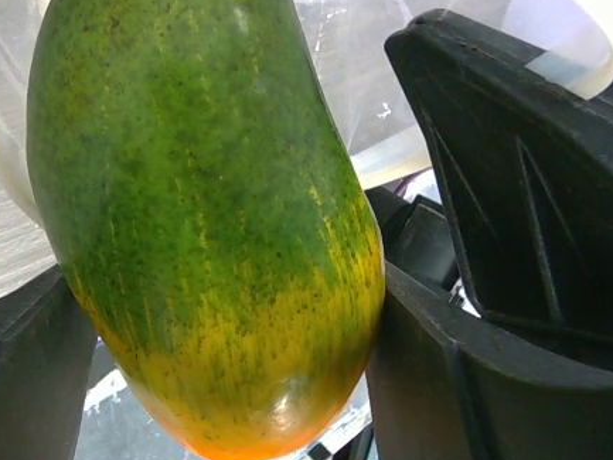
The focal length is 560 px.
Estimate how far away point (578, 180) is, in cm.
11.8
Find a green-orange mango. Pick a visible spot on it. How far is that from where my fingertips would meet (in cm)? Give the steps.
Where the fingertips would meet: at (226, 261), depth ≈ 14.9 cm
Green-orange mango: at (207, 181), depth ≈ 9.4 cm
Ahead = object depth - fingertip depth = 9.4 - 14.9 = -5.5 cm
Right of the fingertips ≈ -0.2 cm
Down from the fingertips ≈ -2.0 cm
Straight-line distance = sqrt(ahead^2 + right^2 + down^2) = sqrt((-5.5)^2 + (-0.2)^2 + (-2.0)^2) = 5.9 cm
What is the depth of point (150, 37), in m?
0.093
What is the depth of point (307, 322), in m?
0.098
